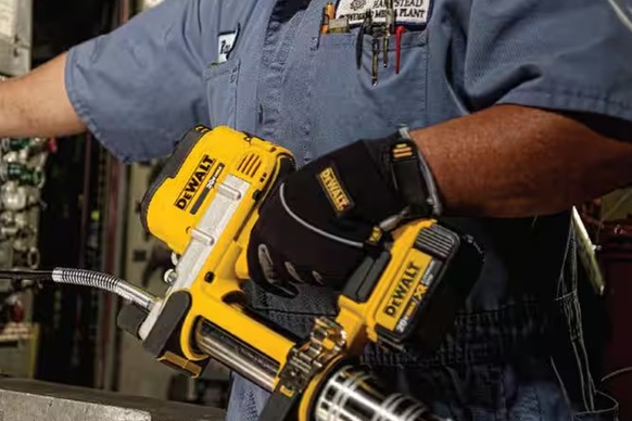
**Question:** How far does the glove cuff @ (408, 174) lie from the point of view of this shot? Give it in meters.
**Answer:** The camera is 1.097 m from the glove cuff @ (408, 174).

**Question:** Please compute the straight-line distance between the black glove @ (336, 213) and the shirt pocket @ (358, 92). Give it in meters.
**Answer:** They're about 0.185 m apart.

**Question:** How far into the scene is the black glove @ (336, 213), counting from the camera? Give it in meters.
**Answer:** Roughly 1.103 m from the viewpoint.

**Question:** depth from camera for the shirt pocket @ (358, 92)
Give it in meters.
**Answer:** Looks like 1.238 m.

